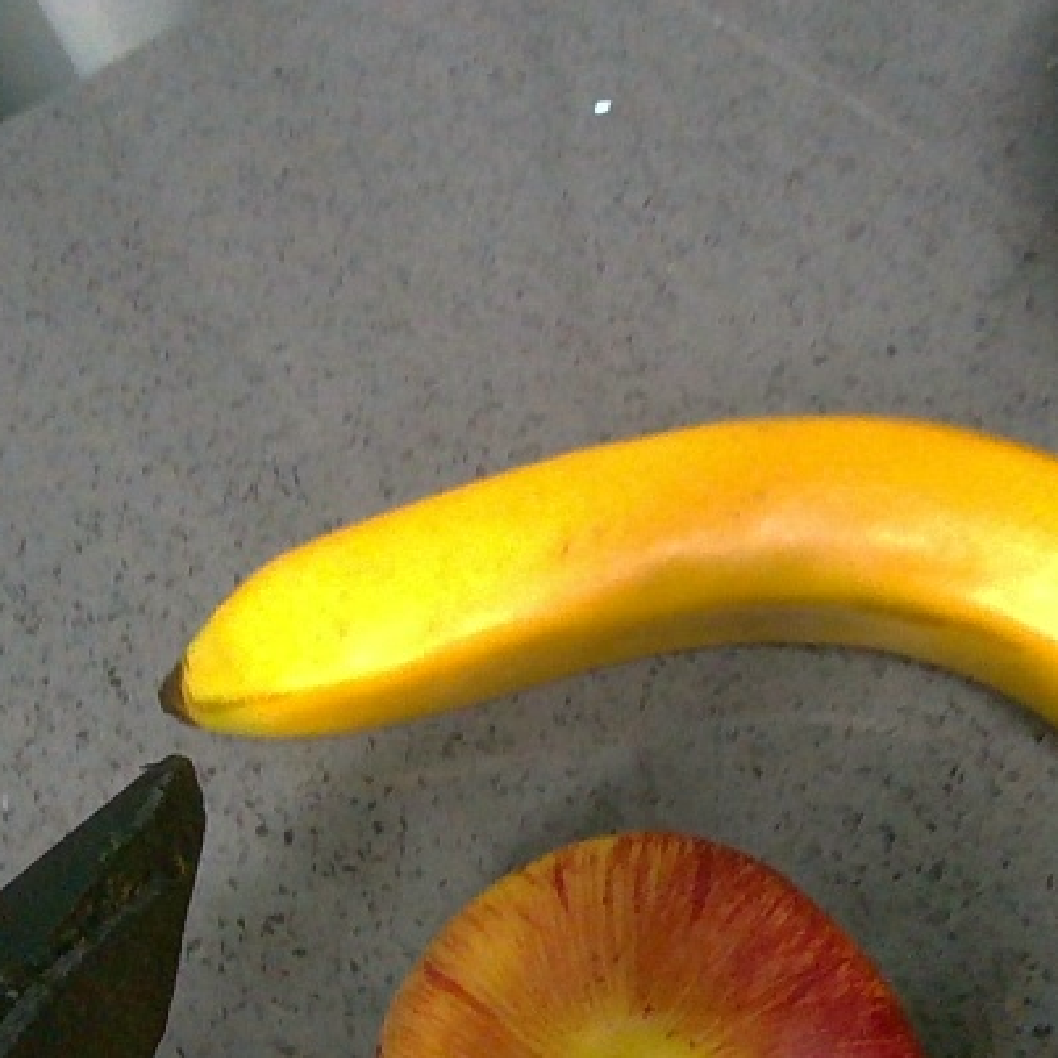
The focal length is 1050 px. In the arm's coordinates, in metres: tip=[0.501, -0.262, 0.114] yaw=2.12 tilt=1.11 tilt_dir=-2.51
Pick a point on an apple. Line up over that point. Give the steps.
Apple: at (648, 1014)
Going straight down, the gripper lands at: (632, 844)
Offset right in the image ≈ 0.001 m
Offset up in the image ≈ -0.018 m
Image right, in the arm's axes = (cos(yaw), sin(yaw)) = (cos(2.12), sin(2.12)) = (-0.522, 0.853)
Image up, in the arm's axes = (-sin(yaw), cos(yaw)) = (-0.853, -0.522)
Move = offset right * image right + offset up * image up = 0.001 * (-0.522, 0.853) + (-0.018) * (-0.853, -0.522) = (0.015, 0.010) m
Target = tip + move = (0.501, -0.262) + (0.015, 0.010) = (0.516, -0.252) m
Length of the move = sqrt(0.015^2 + 0.010^2) = 0.018 m
Lined up already (within 0.02 m)? 0.018 < 0.02, so yes
